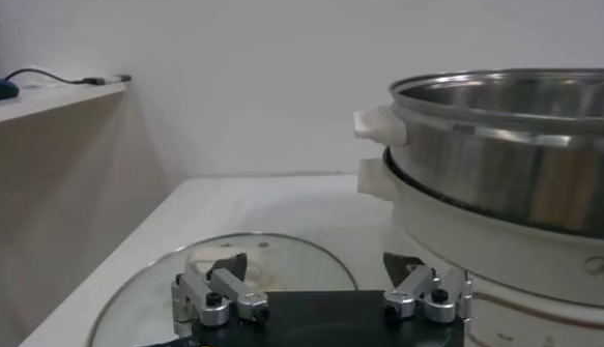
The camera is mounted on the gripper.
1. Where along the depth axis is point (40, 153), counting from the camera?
~775 millimetres.
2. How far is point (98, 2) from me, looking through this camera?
~645 millimetres.
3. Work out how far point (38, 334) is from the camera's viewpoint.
~350 millimetres.
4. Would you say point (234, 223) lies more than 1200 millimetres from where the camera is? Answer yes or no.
No.
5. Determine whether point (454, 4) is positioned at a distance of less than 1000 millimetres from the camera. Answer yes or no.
Yes.
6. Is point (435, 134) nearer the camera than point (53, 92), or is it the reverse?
Point (435, 134).
